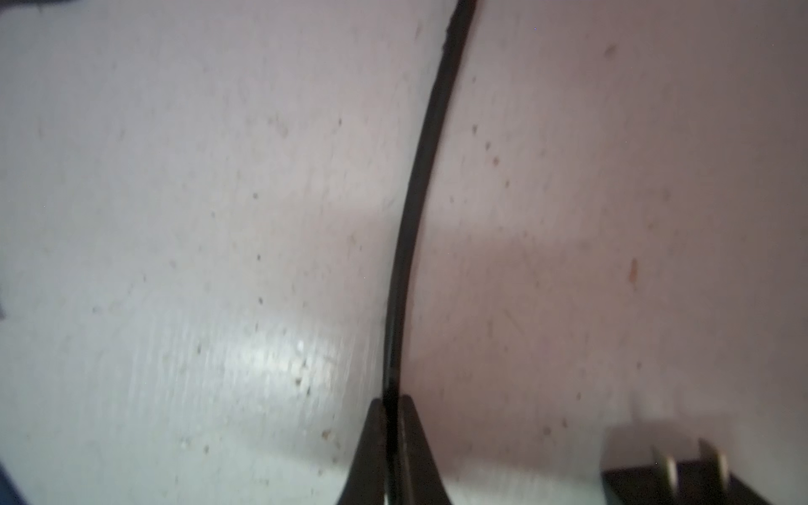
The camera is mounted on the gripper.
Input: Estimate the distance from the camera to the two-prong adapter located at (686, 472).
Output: Close to 86 millimetres.
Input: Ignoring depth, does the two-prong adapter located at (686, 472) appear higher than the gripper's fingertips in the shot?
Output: No.
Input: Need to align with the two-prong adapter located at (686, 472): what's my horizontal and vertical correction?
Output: 92 millimetres right and 8 millimetres down, roughly.
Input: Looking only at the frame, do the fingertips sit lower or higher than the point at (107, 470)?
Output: The fingertips are higher in the frame.
